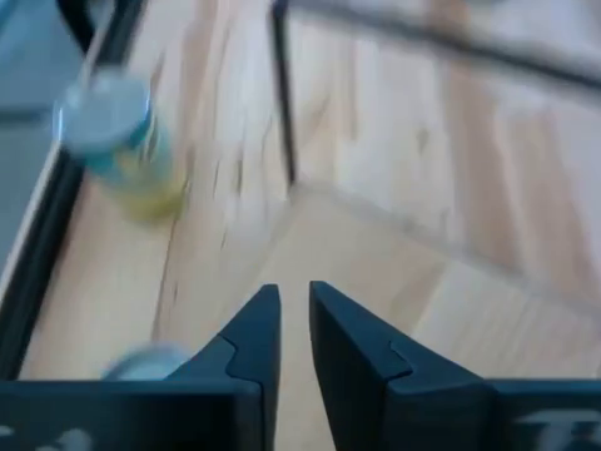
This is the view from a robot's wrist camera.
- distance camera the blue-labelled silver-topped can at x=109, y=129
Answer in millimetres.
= 263
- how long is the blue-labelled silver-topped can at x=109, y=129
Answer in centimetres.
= 11.1
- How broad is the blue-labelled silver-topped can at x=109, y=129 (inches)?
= 2.3
